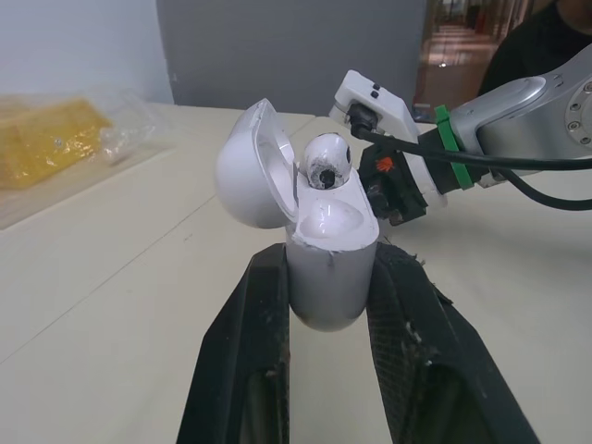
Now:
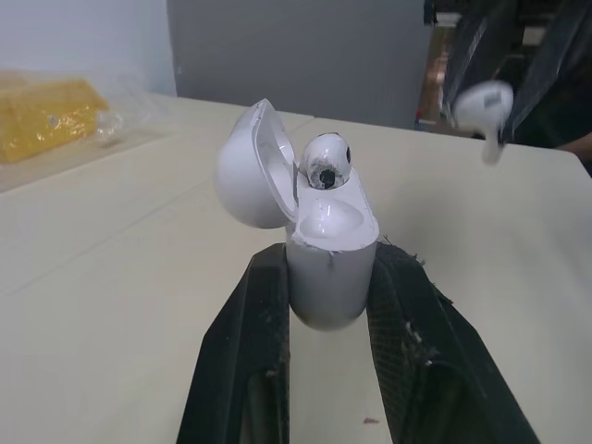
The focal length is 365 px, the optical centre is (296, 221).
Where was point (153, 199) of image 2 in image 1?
[168, 216]
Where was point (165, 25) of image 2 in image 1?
[156, 33]
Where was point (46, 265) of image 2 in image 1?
[76, 294]
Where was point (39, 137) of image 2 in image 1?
[49, 162]
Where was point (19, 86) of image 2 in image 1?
[25, 113]
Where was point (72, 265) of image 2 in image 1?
[101, 292]
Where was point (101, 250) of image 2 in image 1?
[126, 274]
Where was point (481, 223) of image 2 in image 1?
[493, 216]
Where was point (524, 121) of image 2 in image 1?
moved
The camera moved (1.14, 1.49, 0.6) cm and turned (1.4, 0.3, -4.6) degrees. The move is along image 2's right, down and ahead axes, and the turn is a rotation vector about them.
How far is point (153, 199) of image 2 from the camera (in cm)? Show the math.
Same point in image 1: (168, 216)
Lens distortion: small
Without the rotation = (168, 216) rotated by (-1.4, -0.3, 4.6) degrees = (166, 215)
Shift in y = 215 − 199 = 16 px
Pixels from centre = 215 − 221 = -6 px
Depth = (focal length × move down − pixels from centre × move ahead) ÷ shift = (365 × 1.49 − (-6) × 0.6) ÷ 16 = (543.85 − (-3.6)) ÷ 16 = 547.45 ÷ 16 = 34.2 cm
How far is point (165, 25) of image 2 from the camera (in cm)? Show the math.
Same point in image 1: (156, 33)
Lens distortion: small
Without the rotation = (156, 33) rotated by (-1.4, -0.3, 4.6) degrees = (171, 33)
Shift in y = 33 − 25 = 8 px, too small to triangulate
Estimated depth ≈ 74.1 cm
